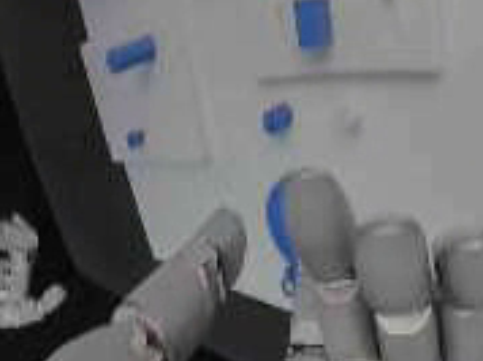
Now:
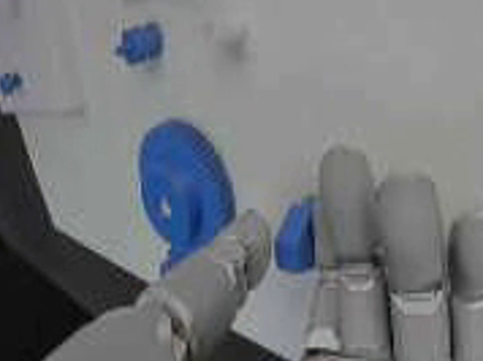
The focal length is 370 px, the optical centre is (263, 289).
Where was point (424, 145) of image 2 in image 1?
[480, 195]
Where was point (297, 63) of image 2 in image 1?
[397, 143]
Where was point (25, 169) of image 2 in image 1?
[126, 208]
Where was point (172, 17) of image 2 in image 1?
[302, 103]
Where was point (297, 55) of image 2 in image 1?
[397, 138]
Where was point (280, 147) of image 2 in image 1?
[383, 197]
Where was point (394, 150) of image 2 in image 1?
[461, 199]
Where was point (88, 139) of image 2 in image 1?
[209, 186]
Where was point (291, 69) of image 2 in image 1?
[393, 147]
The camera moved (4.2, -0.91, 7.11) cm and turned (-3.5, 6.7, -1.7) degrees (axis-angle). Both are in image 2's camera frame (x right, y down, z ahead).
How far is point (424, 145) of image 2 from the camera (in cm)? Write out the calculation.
In image 1: (480, 195)
Lens distortion: too large to triangulate
Depth by eye: about 11.3 cm
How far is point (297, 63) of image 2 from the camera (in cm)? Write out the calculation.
In image 1: (397, 143)
Lens distortion: too large to triangulate
Depth by eye: about 12.6 cm
